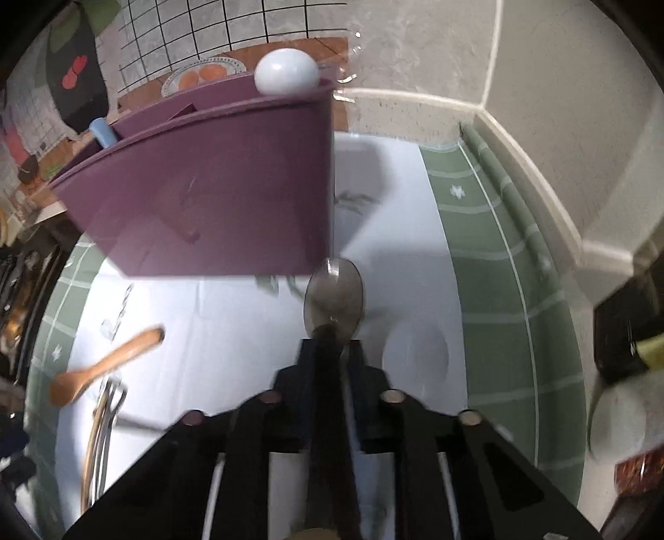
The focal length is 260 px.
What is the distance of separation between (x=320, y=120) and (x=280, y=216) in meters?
0.048

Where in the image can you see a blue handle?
(102, 131)

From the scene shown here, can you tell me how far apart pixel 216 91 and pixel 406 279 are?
0.558 feet

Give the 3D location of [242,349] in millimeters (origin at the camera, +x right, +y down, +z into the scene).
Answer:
(-49, 37, 132)

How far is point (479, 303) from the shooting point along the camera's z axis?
0.453 ft

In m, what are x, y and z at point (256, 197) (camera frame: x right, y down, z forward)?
(-0.032, -0.036, 0.101)

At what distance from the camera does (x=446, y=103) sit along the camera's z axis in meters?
0.199

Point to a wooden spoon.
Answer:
[104,370]

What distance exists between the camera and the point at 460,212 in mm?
180

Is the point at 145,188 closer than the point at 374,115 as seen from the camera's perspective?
Yes

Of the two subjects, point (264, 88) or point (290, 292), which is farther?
point (290, 292)

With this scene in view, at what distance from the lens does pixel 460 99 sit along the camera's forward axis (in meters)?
0.194

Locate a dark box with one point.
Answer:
[623,332]

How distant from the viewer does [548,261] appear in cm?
11.3

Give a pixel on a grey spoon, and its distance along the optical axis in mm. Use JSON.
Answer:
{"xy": [334, 295], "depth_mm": 132}

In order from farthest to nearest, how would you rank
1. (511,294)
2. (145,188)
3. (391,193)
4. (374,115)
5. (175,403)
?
(374,115)
(391,193)
(511,294)
(175,403)
(145,188)

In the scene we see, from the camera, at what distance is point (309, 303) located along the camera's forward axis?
135 millimetres

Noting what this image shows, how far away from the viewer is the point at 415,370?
12.2cm

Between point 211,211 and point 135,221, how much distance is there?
0.052m

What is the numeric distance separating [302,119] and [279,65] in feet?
0.070

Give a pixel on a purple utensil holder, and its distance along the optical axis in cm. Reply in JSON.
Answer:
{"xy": [208, 187], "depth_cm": 9.4}

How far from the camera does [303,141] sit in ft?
0.263
